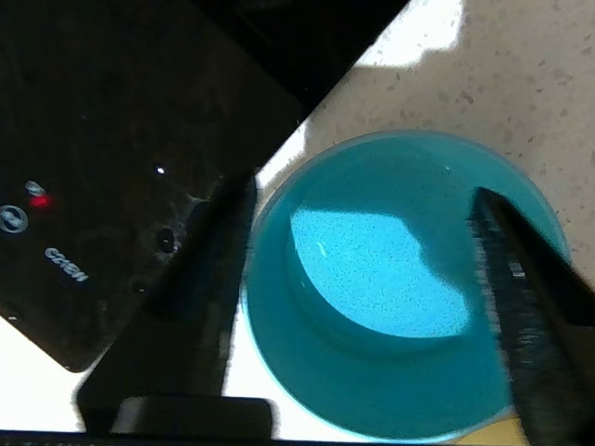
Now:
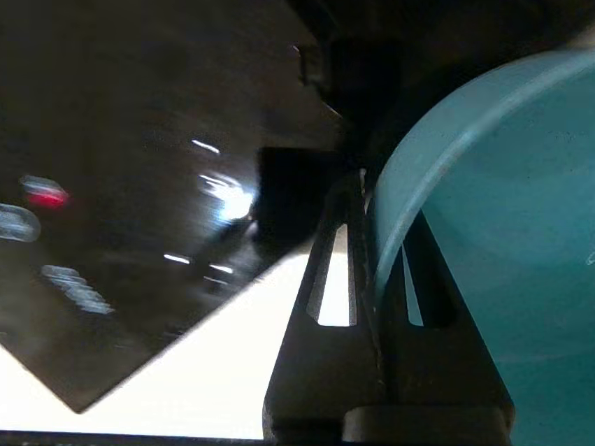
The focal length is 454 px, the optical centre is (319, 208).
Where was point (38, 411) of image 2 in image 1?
[42, 374]
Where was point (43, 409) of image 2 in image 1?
[46, 372]
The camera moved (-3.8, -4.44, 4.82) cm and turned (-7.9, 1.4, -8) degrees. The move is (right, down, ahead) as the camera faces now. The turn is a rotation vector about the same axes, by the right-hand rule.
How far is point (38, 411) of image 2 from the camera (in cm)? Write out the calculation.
Match in image 1: (42, 374)
Lens distortion: small
Without the rotation = (42, 374) rotated by (7.9, -1.4, 8) degrees = (20, 269)
Parallax in y = 269 − 411 = -142 px
Pixels from centre = 269 − 208 = 61 px
Depth = (focal length × move down − pixels from centre × move ahead) ÷ parallax = (454 × (-4.44) − 61 × 4.82) ÷ (-142) = (-2015.76 − 294.02) ÷ (-142) = -2309.78 ÷ (-142) = 16.3 cm
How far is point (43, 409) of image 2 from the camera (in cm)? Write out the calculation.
Match in image 1: (46, 372)
Lens distortion: small
Without the rotation = (46, 372) rotated by (7.9, -1.4, 8) degrees = (25, 267)
Parallax in y = 267 − 409 = -142 px
Pixels from centre = 267 − 208 = 59 px
Depth = (focal length × move down − pixels from centre × move ahead) ÷ parallax = (454 × (-4.44) − 59 × 4.82) ÷ (-142) = (-2015.76 − 284.38) ÷ (-142) = -2300.14 ÷ (-142) = 16.2 cm
